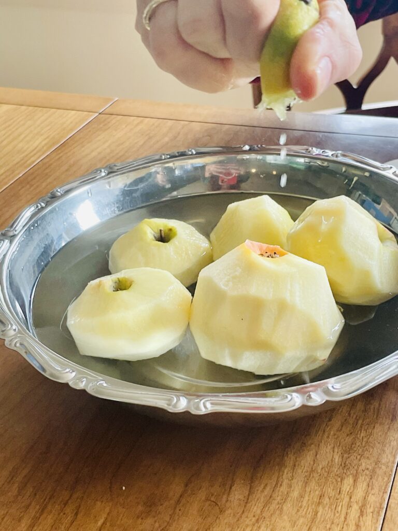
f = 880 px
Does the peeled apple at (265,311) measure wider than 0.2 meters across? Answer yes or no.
no
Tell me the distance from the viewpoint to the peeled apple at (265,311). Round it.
Its depth is about 45 centimeters.
